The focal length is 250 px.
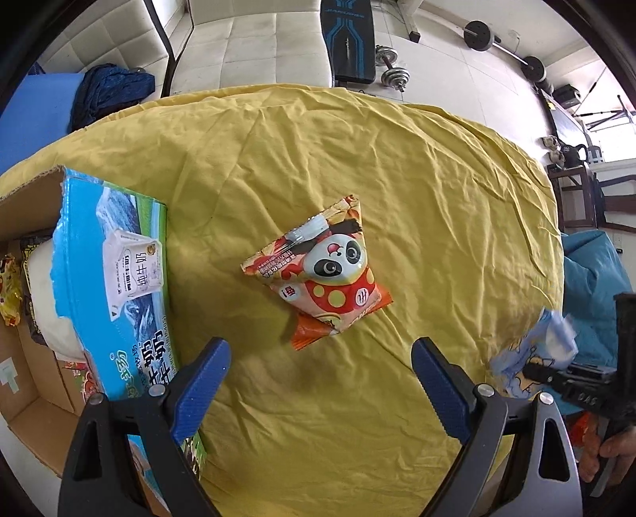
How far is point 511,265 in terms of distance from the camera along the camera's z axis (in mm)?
198

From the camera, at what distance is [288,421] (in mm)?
184

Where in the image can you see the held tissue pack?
(535, 352)

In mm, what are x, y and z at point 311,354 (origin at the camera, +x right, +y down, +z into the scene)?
(-7, 67, 181)

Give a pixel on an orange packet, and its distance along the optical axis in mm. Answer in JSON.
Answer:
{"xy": [308, 330], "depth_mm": 155}

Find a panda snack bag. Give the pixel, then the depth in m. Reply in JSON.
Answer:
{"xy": [322, 275], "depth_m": 0.136}

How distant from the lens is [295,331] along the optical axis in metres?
0.176

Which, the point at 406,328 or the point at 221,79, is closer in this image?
the point at 406,328

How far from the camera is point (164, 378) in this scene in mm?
128

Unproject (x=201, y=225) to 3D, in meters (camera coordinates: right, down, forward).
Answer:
(-0.084, -0.030, 0.155)

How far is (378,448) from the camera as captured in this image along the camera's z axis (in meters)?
0.200

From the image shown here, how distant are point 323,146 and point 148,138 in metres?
0.141

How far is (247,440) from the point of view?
7.00 inches

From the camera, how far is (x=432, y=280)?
0.616 ft

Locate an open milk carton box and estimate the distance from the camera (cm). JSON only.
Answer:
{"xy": [119, 278], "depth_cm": 9.4}

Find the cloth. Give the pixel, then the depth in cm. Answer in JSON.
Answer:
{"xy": [417, 159], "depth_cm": 17.7}

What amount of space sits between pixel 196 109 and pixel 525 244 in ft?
1.142

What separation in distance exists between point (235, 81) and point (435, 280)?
58.3cm

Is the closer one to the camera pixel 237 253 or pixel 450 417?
pixel 450 417

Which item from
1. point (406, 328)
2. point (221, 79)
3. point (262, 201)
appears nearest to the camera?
point (262, 201)

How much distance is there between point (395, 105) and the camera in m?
0.176

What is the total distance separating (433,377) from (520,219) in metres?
0.230
